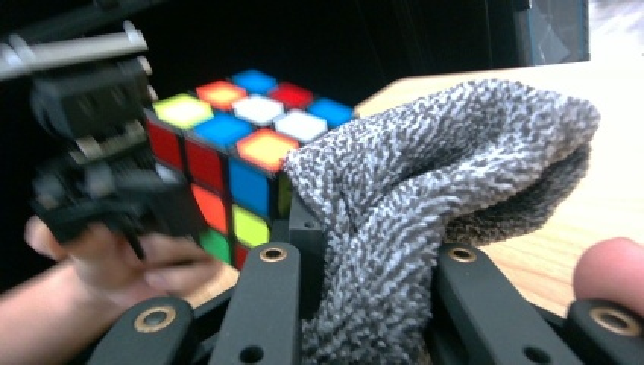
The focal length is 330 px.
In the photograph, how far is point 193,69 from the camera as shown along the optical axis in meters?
0.910

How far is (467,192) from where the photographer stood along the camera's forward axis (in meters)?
0.071

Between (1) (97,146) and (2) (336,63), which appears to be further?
(2) (336,63)

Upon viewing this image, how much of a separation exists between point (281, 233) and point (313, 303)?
0.029m

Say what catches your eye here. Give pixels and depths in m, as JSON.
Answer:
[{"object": "knitted cloth", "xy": [424, 189], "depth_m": 0.074}]

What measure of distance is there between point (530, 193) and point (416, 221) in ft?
0.115

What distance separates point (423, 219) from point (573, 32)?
209.1cm

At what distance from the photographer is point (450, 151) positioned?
0.078 metres

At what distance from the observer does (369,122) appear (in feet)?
0.271

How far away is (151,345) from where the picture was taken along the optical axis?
5.3cm

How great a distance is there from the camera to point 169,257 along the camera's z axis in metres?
0.195

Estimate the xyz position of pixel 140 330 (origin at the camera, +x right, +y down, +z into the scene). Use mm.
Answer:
(-31, 25, 56)

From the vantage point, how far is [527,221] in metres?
0.087

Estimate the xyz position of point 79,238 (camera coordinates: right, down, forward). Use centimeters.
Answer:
(-11.2, 2.5, 15.2)

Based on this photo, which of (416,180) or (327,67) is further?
(327,67)

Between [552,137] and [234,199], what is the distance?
0.088 metres

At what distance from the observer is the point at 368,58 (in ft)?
4.621

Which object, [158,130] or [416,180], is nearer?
[416,180]
